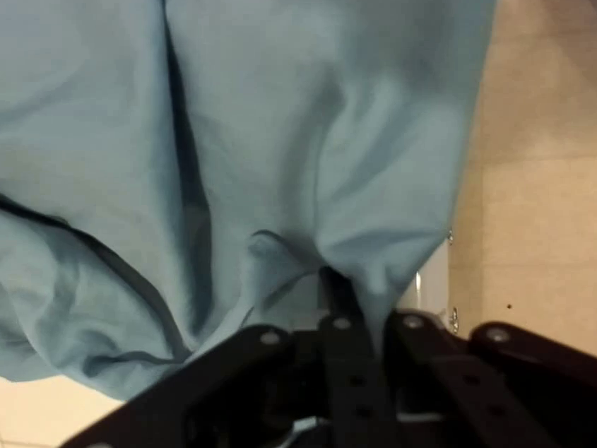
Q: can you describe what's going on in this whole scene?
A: a large, wrinkled piece of blue fabric fills much of the view, with a pale tan tiled surface showing around it. a dark gripper comes in from the bottom edge and seems to be pinching part of the fabric. a bit of something white with shiny metal parts peeks out on the right side of the gripper.
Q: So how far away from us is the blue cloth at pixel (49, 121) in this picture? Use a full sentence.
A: In this image, the depth of the blue cloth at pixel (49, 121) is roughly 16.9cm.
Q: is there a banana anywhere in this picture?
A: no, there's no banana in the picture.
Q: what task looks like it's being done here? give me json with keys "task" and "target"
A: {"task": "grasping or moving fabric", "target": "blue cloth"}
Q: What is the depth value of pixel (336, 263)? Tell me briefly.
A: The camera sees pixel (336, 263) at a depth of 14.8cm.
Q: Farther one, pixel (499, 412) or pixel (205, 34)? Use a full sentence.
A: Comparing pixel (499, 412) with pixel (205, 34), the object at greater depth is pixel (205, 34).
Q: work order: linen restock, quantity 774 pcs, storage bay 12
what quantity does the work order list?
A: the work order lists a quantity of 774 pcs.
